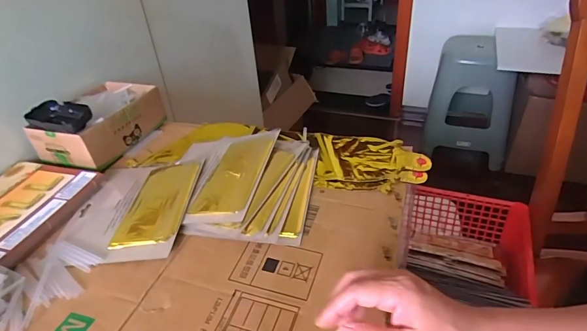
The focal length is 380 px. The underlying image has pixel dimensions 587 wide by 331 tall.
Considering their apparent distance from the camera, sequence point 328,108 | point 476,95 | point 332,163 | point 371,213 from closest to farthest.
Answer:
1. point 371,213
2. point 332,163
3. point 476,95
4. point 328,108

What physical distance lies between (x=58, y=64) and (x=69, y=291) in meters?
0.61

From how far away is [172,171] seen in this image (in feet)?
1.90

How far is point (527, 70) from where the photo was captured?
1.59m

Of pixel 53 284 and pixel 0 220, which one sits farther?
pixel 0 220

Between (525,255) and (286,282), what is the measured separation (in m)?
0.71

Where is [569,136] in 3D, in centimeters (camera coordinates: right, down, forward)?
(58.6, -6.2, 80.7)

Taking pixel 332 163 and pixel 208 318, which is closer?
pixel 208 318

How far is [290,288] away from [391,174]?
239 millimetres

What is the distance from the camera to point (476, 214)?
912 mm

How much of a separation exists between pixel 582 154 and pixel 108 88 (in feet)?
6.26

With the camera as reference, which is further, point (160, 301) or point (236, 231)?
point (236, 231)

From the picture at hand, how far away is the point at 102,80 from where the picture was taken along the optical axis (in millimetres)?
892

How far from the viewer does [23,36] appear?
771mm

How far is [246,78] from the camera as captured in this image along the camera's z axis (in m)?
1.61

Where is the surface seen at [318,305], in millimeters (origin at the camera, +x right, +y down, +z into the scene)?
(26, 143, 388)

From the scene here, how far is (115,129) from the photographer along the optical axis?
2.032 feet

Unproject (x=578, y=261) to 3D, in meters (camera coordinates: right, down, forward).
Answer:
(0.685, 0.232, 0.913)

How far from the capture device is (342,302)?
1.022 ft

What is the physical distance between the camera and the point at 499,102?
1749mm

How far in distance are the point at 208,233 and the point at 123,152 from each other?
0.915 feet

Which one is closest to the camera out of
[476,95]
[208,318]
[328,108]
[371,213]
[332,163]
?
[208,318]

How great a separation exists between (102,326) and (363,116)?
2.25 meters
